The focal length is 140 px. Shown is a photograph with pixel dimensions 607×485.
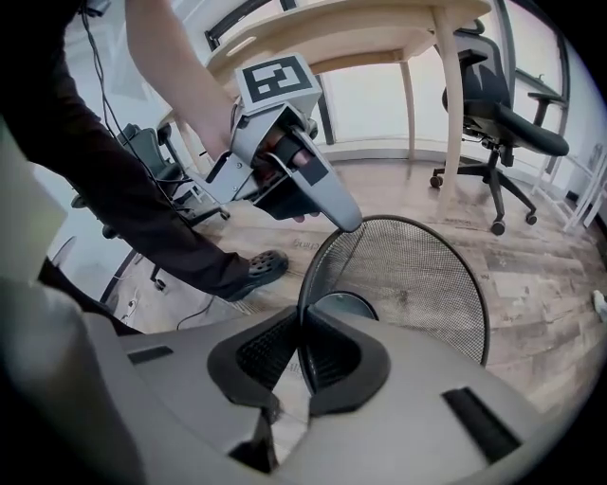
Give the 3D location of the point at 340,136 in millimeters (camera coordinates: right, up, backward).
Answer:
(346, 1002, -1194)

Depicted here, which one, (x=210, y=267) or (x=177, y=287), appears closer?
(x=210, y=267)

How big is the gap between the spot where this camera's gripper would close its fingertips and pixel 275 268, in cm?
37.5

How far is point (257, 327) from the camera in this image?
7.1 cm

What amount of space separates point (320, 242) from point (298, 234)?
115 mm

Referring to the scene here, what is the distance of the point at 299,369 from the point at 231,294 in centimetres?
31.4

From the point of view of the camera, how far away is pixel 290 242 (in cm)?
60.2

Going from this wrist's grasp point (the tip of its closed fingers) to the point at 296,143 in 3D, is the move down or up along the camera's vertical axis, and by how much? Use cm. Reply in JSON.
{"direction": "up", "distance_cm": 13.3}

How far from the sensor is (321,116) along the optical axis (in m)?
1.028

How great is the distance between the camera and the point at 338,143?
3.844 feet

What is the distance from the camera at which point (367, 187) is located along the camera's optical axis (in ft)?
2.389

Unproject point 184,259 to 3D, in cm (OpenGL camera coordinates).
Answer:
(-30.6, -4.9, -30.3)

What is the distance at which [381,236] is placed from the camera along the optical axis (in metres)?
0.498

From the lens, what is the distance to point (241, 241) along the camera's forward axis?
0.707 m

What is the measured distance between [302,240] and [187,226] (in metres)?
0.411

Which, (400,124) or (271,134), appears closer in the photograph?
(271,134)

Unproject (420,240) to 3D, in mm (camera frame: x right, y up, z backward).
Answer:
(422, 0, -437)

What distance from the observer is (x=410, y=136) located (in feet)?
2.362

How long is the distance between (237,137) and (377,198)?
2.288 feet

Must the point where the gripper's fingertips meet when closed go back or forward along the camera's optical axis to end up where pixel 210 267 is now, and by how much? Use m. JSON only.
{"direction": "forward", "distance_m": 0.246}

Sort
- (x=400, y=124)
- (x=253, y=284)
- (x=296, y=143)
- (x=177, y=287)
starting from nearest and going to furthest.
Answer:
(x=296, y=143) < (x=253, y=284) < (x=177, y=287) < (x=400, y=124)

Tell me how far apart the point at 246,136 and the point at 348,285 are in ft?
1.415

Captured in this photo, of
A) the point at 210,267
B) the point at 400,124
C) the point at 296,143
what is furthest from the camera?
the point at 400,124

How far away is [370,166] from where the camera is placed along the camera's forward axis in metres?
0.888

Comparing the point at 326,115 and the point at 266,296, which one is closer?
the point at 266,296

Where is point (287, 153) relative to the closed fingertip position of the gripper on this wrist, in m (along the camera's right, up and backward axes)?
(-0.007, 0.125, -0.002)

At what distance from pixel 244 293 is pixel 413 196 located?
0.860 m
